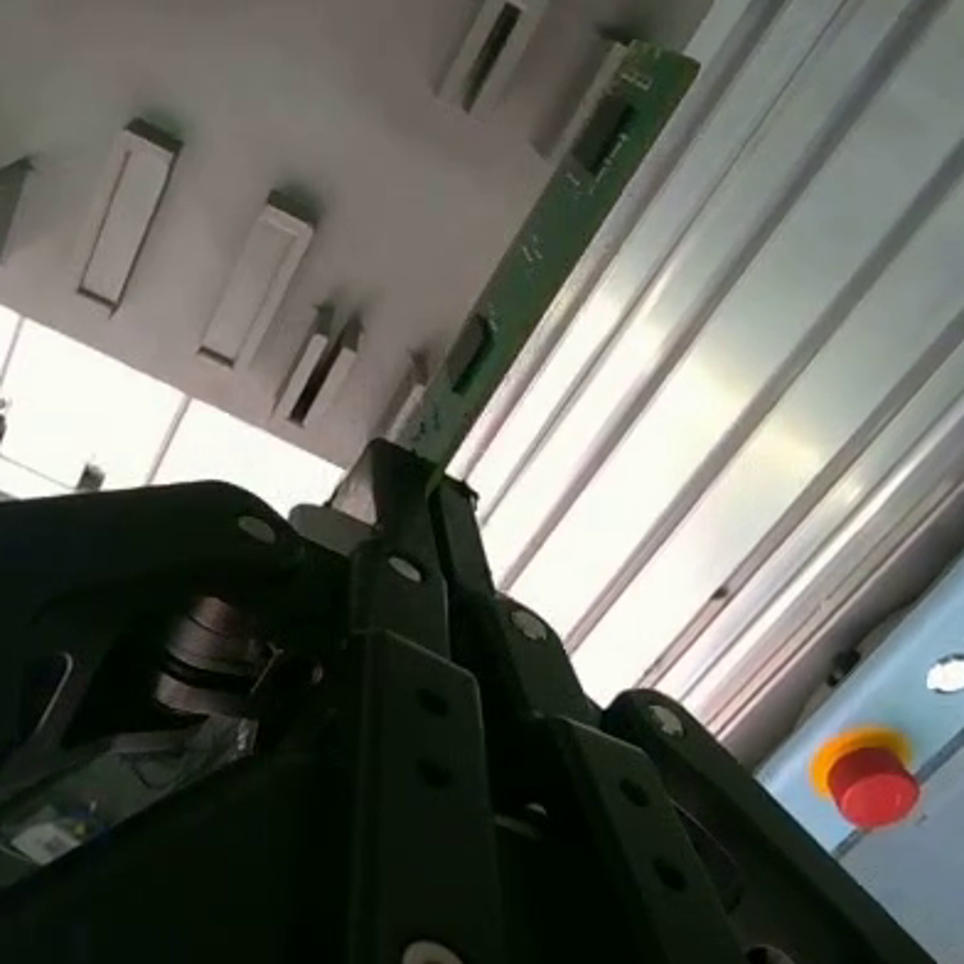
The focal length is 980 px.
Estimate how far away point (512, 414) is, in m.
0.349
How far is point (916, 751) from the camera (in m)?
0.368
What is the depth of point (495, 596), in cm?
13.4
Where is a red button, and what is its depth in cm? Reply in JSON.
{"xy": [874, 790], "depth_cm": 35.4}
